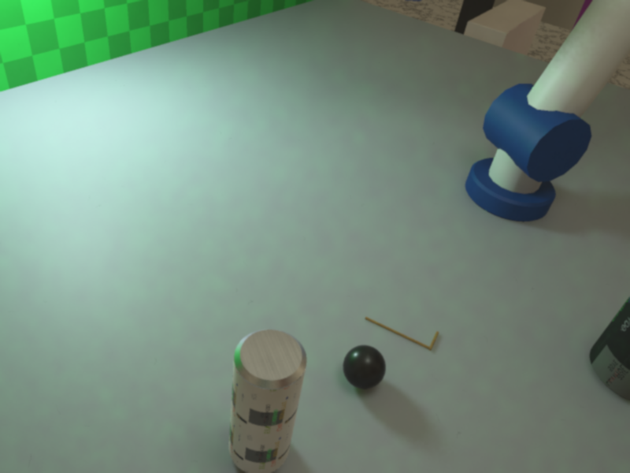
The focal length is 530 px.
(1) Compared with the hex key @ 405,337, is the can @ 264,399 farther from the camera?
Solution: no
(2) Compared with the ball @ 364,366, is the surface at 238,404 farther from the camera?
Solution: no
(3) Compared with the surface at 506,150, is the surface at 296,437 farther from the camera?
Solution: no
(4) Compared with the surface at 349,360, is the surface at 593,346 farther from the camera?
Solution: yes
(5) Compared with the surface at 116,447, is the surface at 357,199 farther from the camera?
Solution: yes
